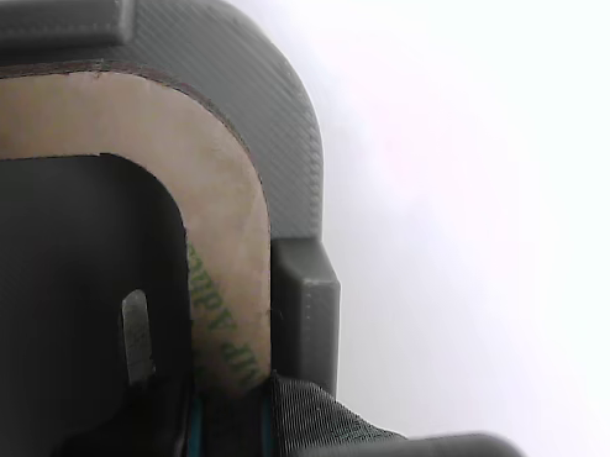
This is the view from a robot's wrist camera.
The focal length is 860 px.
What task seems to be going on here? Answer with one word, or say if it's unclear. Unclear
What distance is pixel (494, 71) from the camera at (millimeters)? approximately 199 mm
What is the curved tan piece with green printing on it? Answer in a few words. Paper-like strip, possibly adhesive backing
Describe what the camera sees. A grey plastic frame with a rounded corner, apparently 3D printed, sits against a plain white background. Inside it is a curved tan strip with green lettering, bordering a dark area with a small slot. Dark, blurry parts with a ribbed texture, probably from the gripper, reach in at the bottom.
